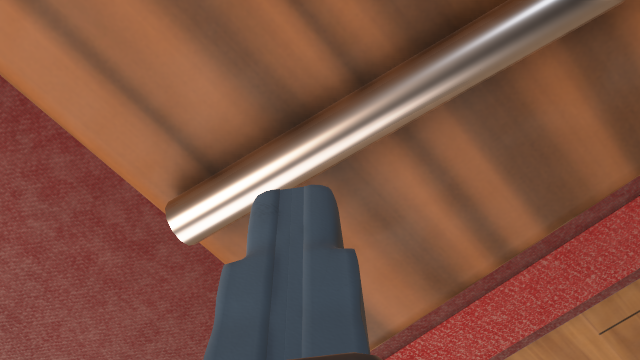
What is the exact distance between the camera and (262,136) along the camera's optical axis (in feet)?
0.778

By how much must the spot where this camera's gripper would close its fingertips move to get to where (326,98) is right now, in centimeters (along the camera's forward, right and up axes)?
(7.3, 0.7, 4.4)

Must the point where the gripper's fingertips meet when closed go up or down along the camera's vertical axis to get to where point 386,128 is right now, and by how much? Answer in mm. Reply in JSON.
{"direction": "up", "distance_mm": 32}

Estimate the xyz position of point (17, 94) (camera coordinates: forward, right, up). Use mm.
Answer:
(947, -468, 132)

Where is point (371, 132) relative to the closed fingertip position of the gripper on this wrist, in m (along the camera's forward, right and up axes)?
(0.058, 0.023, 0.031)

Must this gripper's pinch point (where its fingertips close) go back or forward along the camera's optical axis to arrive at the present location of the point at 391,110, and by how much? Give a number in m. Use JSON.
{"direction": "forward", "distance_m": 0.054}

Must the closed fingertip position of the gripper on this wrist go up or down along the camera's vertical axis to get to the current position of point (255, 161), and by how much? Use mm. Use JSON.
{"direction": "up", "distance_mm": 21}

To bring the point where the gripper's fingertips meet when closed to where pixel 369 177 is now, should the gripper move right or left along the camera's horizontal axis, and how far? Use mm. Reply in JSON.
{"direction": "right", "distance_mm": 25}

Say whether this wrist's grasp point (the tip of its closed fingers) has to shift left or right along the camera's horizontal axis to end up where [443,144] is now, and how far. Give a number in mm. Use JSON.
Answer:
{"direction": "right", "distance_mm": 53}

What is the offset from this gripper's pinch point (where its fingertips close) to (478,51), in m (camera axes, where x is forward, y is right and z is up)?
(0.045, 0.058, 0.056)

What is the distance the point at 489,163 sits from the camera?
0.802 ft

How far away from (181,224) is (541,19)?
14.6 centimetres

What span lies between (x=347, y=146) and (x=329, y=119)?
12 millimetres

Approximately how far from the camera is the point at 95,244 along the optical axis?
3.545ft

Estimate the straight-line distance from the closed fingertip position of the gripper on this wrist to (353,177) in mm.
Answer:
92

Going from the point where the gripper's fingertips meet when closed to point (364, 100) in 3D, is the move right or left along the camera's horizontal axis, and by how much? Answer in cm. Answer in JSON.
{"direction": "right", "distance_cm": 2.1}

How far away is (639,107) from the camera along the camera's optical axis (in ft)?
0.768

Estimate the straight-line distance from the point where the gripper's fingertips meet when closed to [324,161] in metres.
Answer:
0.067

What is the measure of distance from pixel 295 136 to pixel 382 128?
0.032 metres

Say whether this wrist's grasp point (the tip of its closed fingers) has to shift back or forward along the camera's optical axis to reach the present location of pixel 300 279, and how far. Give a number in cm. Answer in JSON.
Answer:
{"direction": "back", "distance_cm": 4.0}
